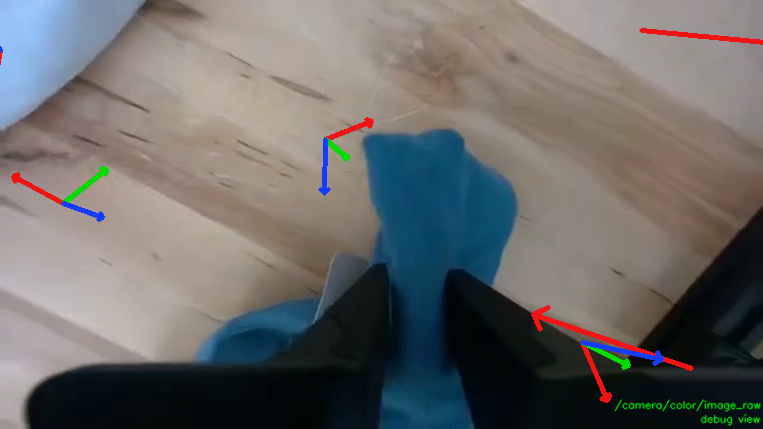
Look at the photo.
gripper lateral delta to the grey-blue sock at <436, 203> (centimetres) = right by 0.4
